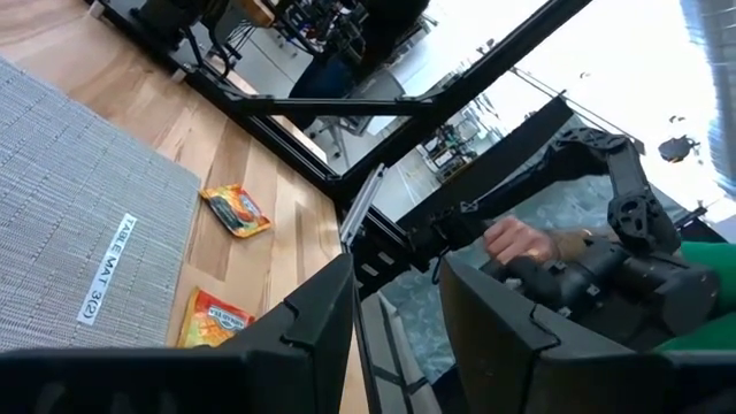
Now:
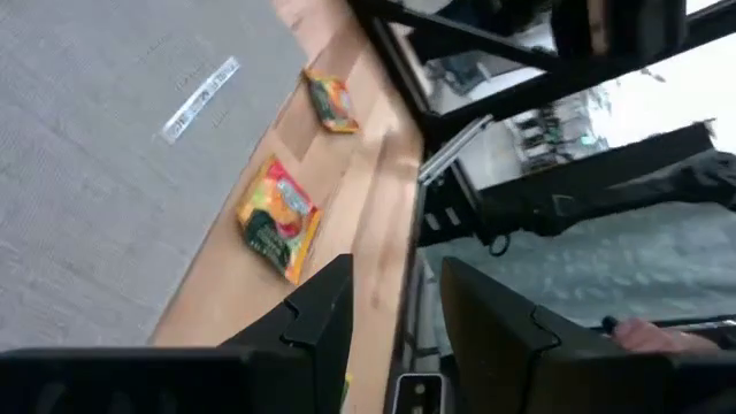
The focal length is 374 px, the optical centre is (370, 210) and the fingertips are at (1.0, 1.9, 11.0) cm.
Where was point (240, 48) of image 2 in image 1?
[133, 201]
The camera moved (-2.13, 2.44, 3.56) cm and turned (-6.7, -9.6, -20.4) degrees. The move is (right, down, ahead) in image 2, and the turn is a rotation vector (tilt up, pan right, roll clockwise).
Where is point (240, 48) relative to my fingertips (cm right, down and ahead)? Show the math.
Match in image 1: (133, 201)
Lens distortion: small
Corrected for the turn = (133, 201) rotated by (6.7, 9.6, 20.4) degrees = (232, 93)
Disparity in y = 93 - 48 = 45 px
Pixels from centre = 93 - 210 = -117 px
Depth = (focal length × move down - pixels from centre × move ahead) / disparity = (374 × 2.44 - (-117) × 3.56) / 45 = (912.56 - (-416.52)) / 45 = 1329.08 / 45 = 29.5 cm
Right of the camera = (x - centre x) × depth / focal length = (240 - 370) × 29.5 / 374 = -10.3 cm
Down from the camera = (y - centre y) × depth / focal length = (48 - 210) × 29.5 / 374 = -12.8 cm
From the fingertips = (right, down, depth) - fingertips = (-10.3, -12.8, 29.5) - (1.0, 1.9, 11.0) = (-11.3, -14.7, 18.5) cm
If I closed now, would that point be between the fingertips? no
